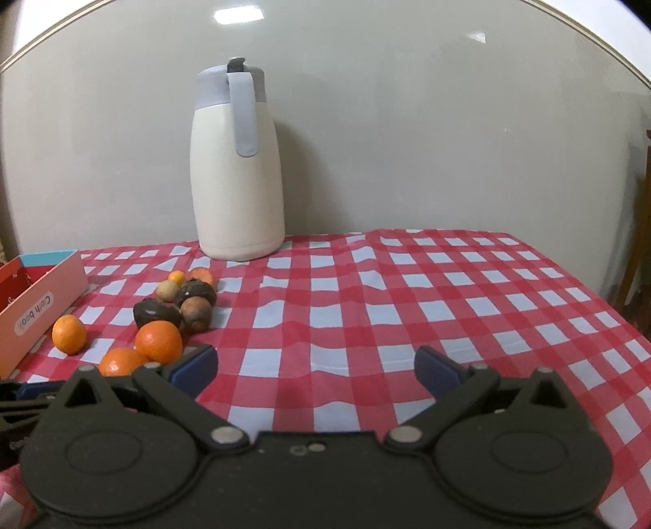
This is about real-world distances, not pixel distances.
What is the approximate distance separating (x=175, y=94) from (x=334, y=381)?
0.517 m

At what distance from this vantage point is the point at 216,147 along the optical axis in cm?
33.5

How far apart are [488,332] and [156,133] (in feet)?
1.910

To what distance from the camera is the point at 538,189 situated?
0.502 m

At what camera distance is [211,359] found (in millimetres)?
120

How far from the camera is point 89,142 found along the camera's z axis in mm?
437

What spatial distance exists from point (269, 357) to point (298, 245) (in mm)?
239

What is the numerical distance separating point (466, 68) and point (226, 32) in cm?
43.1

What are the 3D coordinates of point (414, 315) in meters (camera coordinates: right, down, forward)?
(0.095, 0.038, 0.282)

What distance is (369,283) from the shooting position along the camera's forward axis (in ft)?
1.095

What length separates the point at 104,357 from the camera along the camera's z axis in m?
0.174

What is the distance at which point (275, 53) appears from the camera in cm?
39.9

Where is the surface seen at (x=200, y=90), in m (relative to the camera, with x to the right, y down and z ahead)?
(-0.151, -0.241, 0.319)

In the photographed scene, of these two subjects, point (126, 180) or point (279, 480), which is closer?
point (279, 480)

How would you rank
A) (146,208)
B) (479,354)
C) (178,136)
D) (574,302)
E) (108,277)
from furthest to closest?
(146,208) → (178,136) → (108,277) → (574,302) → (479,354)

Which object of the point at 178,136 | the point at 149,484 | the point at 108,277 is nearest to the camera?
the point at 149,484

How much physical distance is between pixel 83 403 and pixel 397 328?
24.5cm

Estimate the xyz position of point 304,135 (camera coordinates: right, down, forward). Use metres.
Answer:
(-0.020, -0.232, 0.464)

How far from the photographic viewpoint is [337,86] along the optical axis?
0.428m

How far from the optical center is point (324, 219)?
52.7 cm

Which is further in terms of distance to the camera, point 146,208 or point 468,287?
point 146,208

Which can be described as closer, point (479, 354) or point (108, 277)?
point (479, 354)

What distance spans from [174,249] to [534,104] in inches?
29.36
